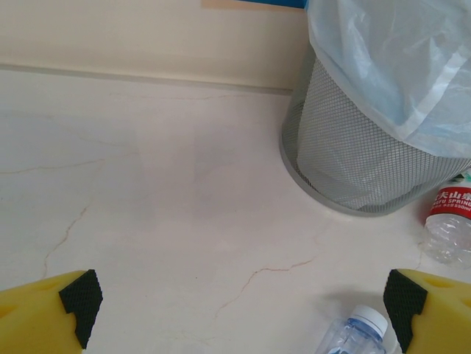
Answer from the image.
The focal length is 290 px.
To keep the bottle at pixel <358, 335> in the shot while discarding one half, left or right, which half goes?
left

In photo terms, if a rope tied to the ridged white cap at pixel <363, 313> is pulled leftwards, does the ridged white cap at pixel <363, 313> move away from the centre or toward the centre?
toward the centre

